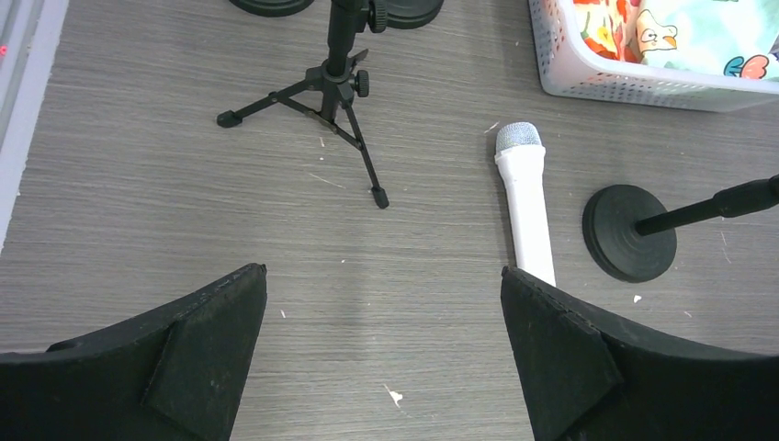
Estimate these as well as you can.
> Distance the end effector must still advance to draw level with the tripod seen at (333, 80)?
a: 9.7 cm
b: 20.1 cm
b
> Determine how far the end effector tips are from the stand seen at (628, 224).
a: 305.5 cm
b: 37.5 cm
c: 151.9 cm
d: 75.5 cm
b
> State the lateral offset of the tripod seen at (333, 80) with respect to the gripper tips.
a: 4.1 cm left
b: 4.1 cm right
a
